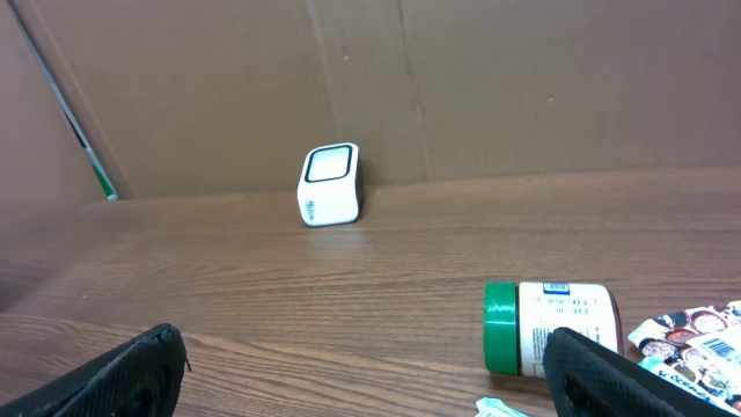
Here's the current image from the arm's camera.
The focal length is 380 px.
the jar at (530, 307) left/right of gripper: right
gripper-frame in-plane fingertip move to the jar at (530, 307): 4.4 in right; 3.9 in down
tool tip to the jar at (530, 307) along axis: 5.3 in
